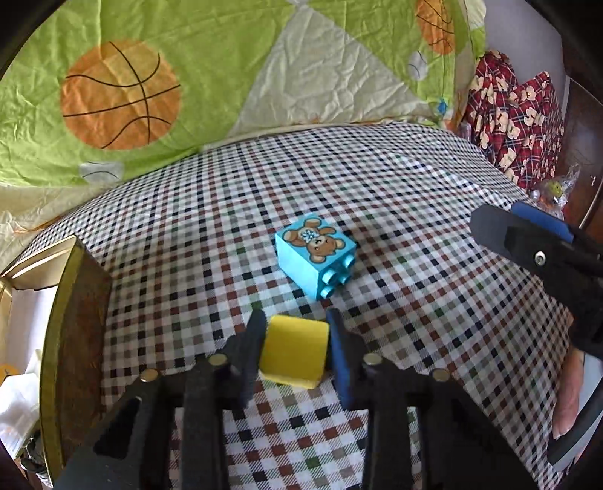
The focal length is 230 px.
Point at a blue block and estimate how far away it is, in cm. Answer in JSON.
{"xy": [317, 256], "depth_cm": 12.5}
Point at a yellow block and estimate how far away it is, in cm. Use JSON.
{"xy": [294, 352], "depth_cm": 9.7}
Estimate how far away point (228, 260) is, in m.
0.164
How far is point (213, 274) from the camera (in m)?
0.156
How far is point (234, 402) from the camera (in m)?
0.064
